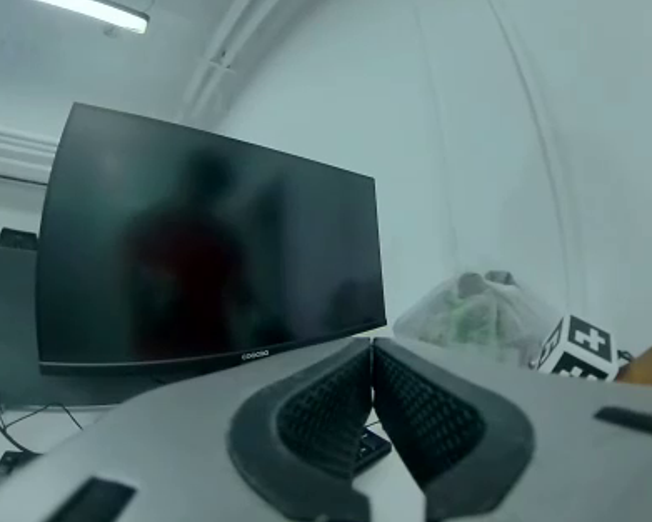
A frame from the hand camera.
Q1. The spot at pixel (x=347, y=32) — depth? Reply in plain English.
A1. About 40.2 in from the camera.

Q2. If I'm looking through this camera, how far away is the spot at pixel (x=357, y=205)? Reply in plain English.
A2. I'd estimate 22.3 in.

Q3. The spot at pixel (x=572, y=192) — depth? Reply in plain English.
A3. 16.0 in from the camera.

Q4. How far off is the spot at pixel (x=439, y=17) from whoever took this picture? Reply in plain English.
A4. It's about 24.1 in away.

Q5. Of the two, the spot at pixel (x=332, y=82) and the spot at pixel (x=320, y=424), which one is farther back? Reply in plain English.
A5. The spot at pixel (x=332, y=82) sits farther back.

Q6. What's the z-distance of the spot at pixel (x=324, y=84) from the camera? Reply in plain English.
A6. The camera is 46.0 in from the spot at pixel (x=324, y=84).

